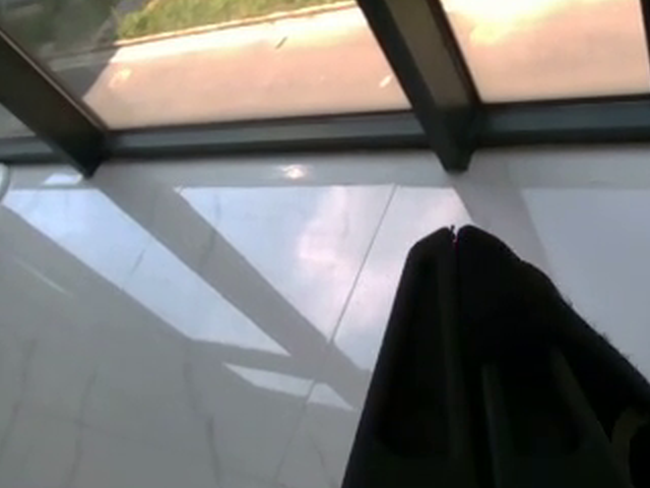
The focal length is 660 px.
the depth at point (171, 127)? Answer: 1.777 metres or so.
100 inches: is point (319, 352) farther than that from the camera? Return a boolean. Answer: false
